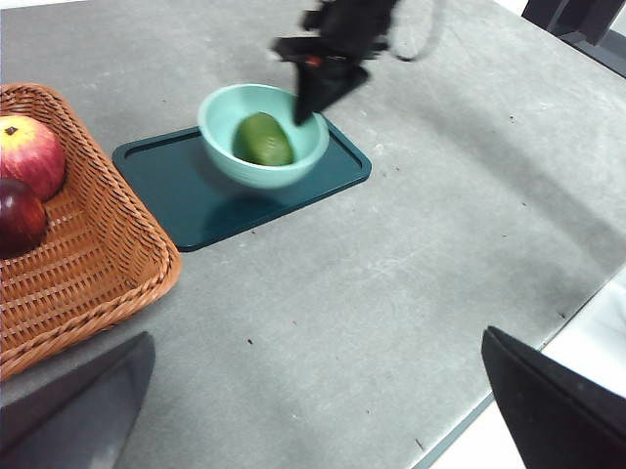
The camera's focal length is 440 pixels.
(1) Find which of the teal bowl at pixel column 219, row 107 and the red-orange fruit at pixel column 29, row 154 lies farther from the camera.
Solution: teal bowl
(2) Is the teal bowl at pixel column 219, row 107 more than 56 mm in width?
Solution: Yes
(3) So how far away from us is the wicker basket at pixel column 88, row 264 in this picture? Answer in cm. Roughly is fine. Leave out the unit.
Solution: 39
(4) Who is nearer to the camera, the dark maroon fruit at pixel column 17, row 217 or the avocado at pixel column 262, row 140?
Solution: dark maroon fruit
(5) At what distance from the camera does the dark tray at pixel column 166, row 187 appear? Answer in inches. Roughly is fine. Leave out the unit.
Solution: 19
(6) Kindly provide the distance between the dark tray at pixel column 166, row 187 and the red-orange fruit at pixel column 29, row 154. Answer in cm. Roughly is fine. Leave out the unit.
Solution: 13
